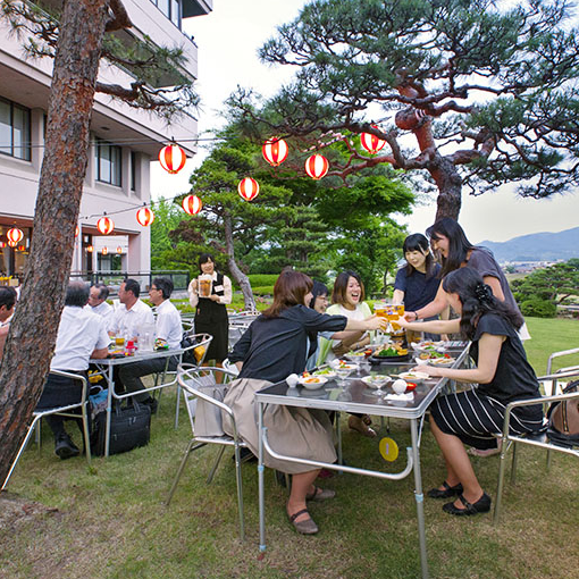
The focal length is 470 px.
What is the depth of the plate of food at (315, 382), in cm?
239.3
